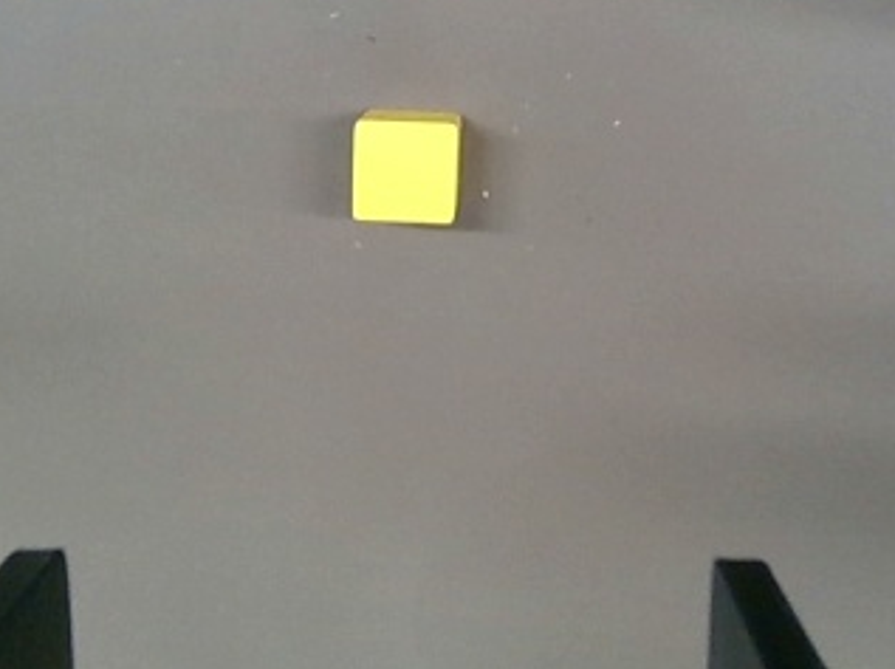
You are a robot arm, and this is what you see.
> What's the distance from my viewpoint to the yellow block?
523 mm
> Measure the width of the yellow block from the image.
50 mm
